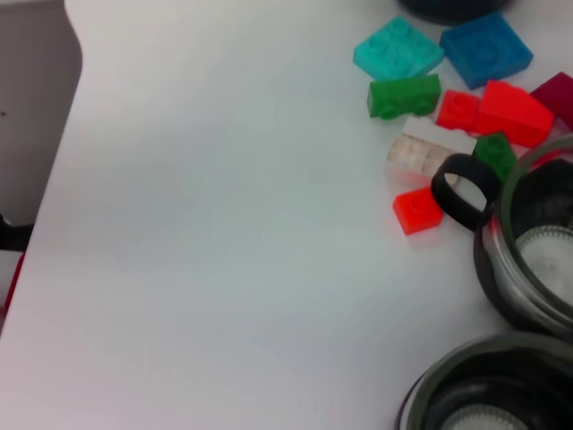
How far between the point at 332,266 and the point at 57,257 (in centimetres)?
11.9

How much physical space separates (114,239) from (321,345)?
0.334 ft

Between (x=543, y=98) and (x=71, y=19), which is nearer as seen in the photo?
(x=543, y=98)

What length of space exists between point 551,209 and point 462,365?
91 mm

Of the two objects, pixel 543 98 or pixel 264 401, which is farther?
pixel 543 98

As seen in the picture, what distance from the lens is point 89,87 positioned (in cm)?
27.7

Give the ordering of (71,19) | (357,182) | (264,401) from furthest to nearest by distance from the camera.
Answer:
1. (71,19)
2. (357,182)
3. (264,401)

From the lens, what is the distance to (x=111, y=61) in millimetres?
283

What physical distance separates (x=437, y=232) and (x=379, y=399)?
0.245 ft

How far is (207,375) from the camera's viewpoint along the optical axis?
0.701 feet

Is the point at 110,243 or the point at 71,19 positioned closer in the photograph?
the point at 110,243

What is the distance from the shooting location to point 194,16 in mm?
293

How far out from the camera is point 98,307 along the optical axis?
0.227 m

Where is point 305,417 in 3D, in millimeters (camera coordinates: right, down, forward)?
(5, 75, 206)

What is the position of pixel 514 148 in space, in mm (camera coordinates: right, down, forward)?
(102, -32, 250)

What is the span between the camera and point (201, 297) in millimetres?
227

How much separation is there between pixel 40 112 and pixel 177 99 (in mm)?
550

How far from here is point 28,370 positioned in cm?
21.8

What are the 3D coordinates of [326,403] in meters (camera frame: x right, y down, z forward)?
(0.013, 0.070, 0.208)

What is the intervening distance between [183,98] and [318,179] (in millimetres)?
82

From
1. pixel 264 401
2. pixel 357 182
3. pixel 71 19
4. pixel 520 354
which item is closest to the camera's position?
pixel 520 354

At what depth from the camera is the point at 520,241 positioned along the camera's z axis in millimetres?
231

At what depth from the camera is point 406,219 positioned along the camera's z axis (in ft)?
0.755
